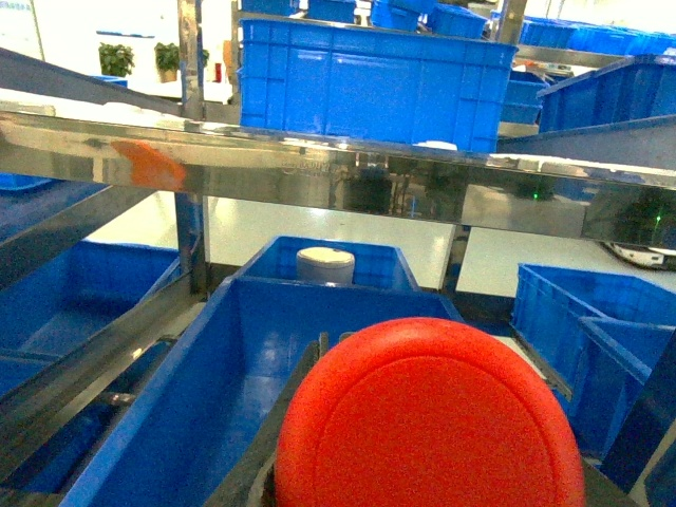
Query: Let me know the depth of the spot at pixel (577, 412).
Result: Approx. 68.4 cm
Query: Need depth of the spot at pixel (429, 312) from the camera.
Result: Approx. 69.4 cm
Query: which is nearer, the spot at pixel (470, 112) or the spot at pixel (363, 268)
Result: The spot at pixel (470, 112)
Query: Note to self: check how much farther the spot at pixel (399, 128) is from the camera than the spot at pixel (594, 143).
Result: Approx. 15.3 cm
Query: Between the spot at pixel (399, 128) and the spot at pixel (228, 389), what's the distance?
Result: Approx. 47.3 cm
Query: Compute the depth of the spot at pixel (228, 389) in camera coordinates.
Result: Approx. 63.6 cm
